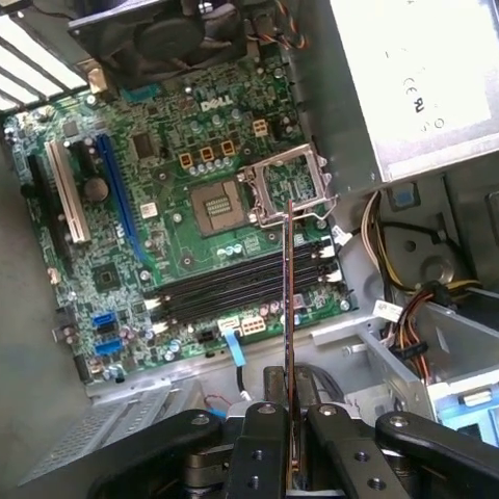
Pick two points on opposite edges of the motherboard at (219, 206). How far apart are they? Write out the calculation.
Physical size ~ 24.9 cm
Opposite edges: (42, 250), (327, 180)
Size in the image = sqrt((327 - 42)**2 + (250 - 180)**2) = 293 px
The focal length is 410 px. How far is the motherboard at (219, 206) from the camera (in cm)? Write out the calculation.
Distance = focal length * physical size / size in the image = 410 * 24.9 / 293 = 34.8 cm
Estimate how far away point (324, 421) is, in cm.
11.1
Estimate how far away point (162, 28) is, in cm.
23.3
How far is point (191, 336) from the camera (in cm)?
35.5
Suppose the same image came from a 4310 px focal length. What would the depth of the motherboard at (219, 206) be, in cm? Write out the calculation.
Distance = focal length * physical size / size in the image = 4310 * 24.9 / 293 = 366.3 cm
